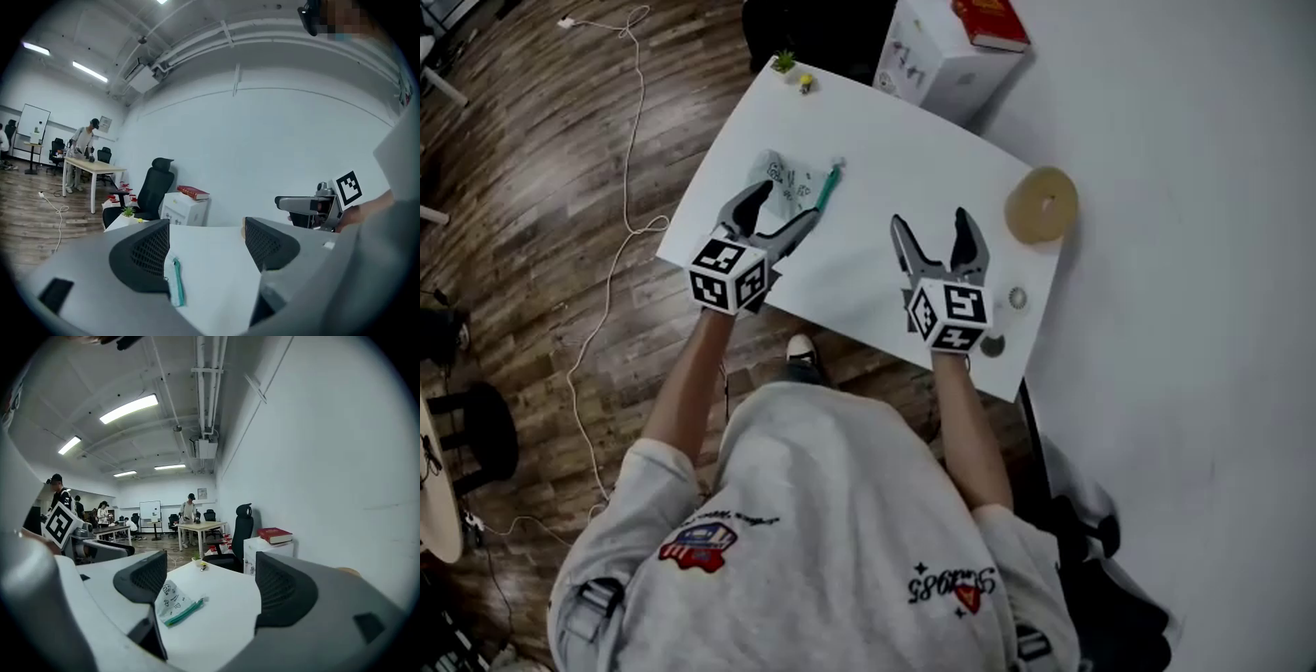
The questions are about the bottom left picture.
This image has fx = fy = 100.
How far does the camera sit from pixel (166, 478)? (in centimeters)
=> 502.0
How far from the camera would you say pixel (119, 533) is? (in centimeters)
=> 409.2
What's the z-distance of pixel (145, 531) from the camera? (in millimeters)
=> 4777
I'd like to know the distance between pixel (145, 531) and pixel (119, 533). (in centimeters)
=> 143.6
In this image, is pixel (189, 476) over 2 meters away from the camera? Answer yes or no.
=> Yes
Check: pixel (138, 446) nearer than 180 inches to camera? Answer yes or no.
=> Yes
